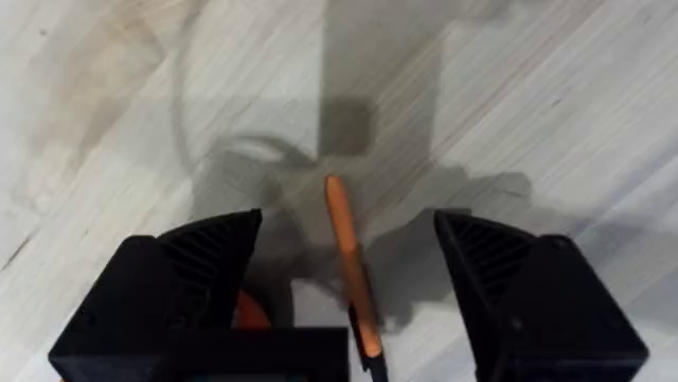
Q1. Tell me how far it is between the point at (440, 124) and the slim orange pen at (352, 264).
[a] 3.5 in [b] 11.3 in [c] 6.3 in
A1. [a] 3.5 in

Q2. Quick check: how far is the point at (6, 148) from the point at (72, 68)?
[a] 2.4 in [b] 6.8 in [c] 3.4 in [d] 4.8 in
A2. [a] 2.4 in

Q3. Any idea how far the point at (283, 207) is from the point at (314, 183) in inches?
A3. 0.9 in

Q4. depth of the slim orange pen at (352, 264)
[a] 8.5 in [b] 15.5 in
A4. [a] 8.5 in

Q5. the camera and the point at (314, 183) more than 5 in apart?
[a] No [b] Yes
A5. [b] Yes

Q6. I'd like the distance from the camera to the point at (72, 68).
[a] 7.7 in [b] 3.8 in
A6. [a] 7.7 in

